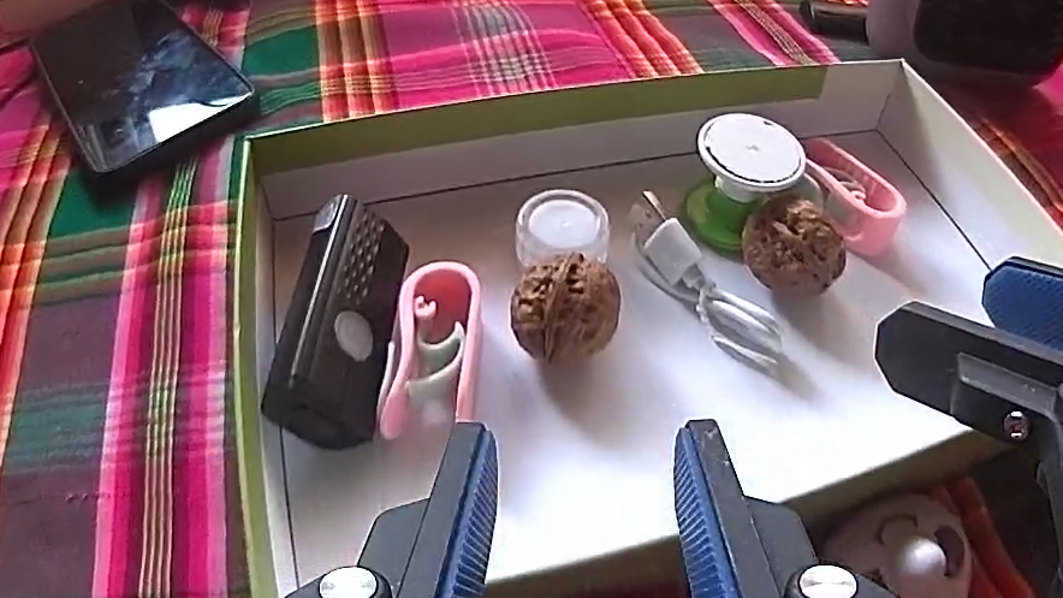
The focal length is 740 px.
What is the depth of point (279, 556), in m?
0.140
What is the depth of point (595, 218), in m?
0.215
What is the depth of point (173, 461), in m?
0.170
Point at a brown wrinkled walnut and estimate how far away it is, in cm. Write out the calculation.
Pixel: (566, 303)
Edges: (512, 328), (620, 290)
Apparent span = sqrt((620 - 512)^2 + (328 - 290)^2) = 114 px
Physical span ≈ 3.0 cm
Distance = focal length * physical span / apparent span = 740 * 3.0 / 114 = 19.5 cm
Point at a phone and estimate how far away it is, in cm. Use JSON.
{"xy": [138, 87], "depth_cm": 26.7}
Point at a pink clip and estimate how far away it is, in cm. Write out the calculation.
Pixel: (439, 309)
Edges: (396, 347), (476, 356)
Apparent span = sqrt((476 - 396)^2 + (356 - 347)^2) = 81 px
Physical span ≈ 2.0 cm
Distance = focal length * physical span / apparent span = 740 * 2.0 / 81 = 18.3 cm
